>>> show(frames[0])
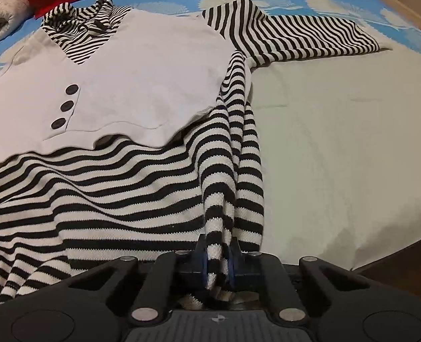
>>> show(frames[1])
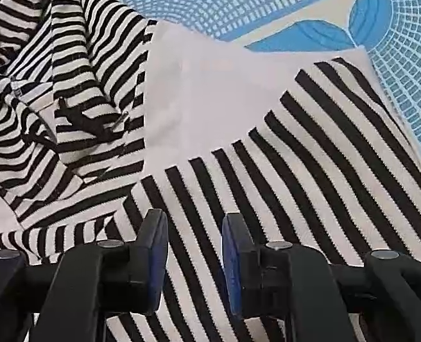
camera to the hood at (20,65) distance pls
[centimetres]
42.9
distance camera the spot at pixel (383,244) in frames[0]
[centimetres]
18.3
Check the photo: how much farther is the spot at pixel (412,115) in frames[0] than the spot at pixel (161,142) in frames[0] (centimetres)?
4.5
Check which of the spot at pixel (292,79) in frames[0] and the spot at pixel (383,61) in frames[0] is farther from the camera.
spot at pixel (383,61) in frames[0]
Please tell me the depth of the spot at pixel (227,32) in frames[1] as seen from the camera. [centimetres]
35.9
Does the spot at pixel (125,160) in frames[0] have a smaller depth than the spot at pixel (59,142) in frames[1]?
yes
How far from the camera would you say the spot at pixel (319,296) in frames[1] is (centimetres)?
7.9
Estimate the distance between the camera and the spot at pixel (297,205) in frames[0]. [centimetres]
20.8
